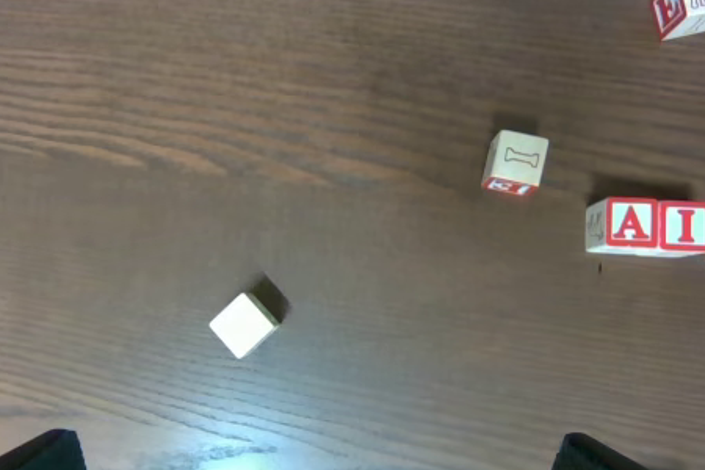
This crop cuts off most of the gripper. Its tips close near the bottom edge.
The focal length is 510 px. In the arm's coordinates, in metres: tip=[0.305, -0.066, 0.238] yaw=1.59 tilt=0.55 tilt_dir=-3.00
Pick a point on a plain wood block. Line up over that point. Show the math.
Plain wood block: pixel (243, 323)
Spot straight below the gripper: (338, 359)
Offset right in the image ≈ -0.059 m
Offset up in the image ≈ 0.023 m
Image right, in the arm's axes = (cos(yaw), sin(yaw)) = (cos(1.59), sin(1.59)) = (-0.019, 1.000)
Image up, in the arm's axes = (-sin(yaw), cos(yaw)) = (-1.000, -0.019)
Move = offset right * image right + offset up * image up = -0.059 * (-0.019, 1.000) + 0.023 * (-1.000, -0.019) = (-0.022, -0.059) m
Goal = tip + move = (0.305, -0.066) + (-0.022, -0.059) = (0.283, -0.125) m
Distance to move = sqrt((-0.022)^2 + (-0.059)^2) = 0.063 m
Already lined up (within 0.02 m)? 0.063 >= 0.02, so no
